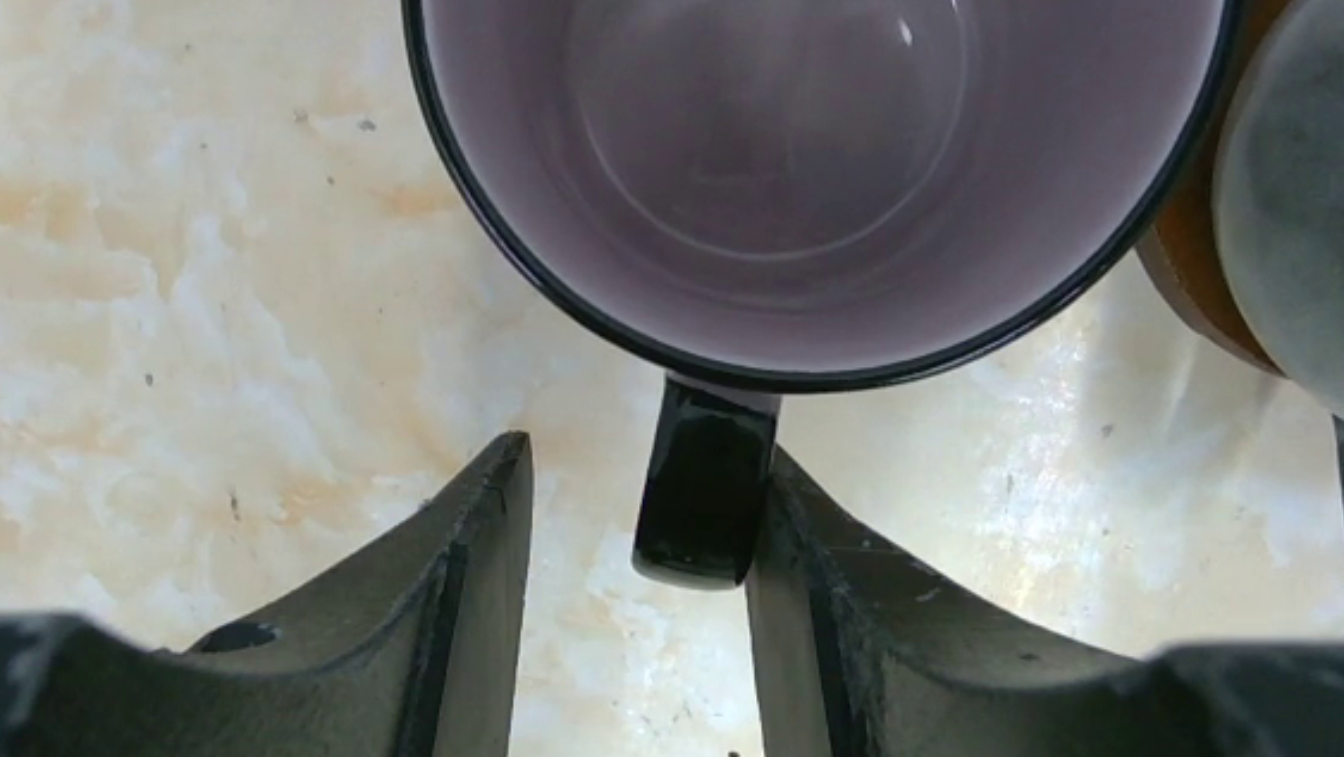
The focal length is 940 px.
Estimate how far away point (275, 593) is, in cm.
21.5
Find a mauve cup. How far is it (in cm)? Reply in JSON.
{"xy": [812, 68], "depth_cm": 17.5}
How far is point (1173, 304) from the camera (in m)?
0.189
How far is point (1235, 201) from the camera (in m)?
0.151
